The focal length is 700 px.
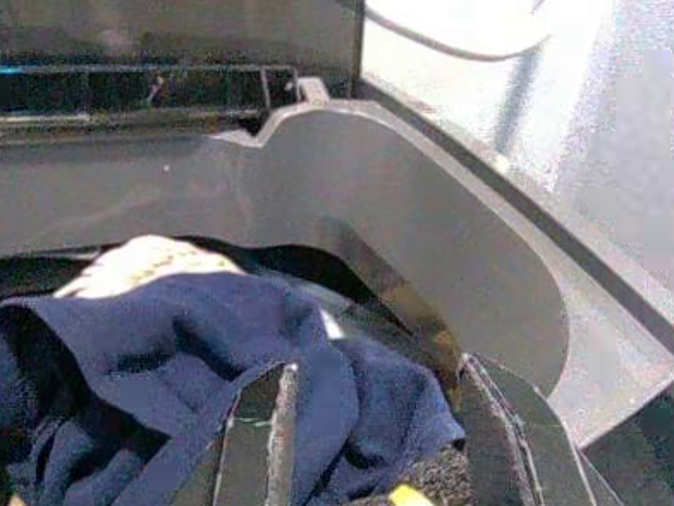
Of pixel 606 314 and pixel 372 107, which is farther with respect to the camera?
pixel 372 107

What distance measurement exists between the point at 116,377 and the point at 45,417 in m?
0.047

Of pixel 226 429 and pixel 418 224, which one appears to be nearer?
pixel 226 429

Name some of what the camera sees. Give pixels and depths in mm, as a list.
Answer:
- crumpled navy-blue cloth garment (183, 400): 249 mm

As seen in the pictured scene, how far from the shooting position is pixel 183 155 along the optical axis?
39.5cm

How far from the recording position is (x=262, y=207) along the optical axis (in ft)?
1.365

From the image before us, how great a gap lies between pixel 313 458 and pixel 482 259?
0.138 m

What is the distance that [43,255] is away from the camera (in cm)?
39.7

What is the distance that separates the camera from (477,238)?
0.332 m

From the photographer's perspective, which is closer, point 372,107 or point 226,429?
point 226,429

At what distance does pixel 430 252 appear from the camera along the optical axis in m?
0.360

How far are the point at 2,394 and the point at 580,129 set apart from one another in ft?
2.078

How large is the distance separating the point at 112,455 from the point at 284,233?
0.206m

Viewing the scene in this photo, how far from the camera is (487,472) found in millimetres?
92

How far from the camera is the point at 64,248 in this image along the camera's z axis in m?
0.394

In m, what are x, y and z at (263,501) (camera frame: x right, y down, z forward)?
(-0.008, 0.028, 0.076)

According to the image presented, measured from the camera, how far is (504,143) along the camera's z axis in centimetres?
72.5

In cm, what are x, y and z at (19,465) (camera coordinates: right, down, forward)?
(-12.7, 8.5, 26.7)
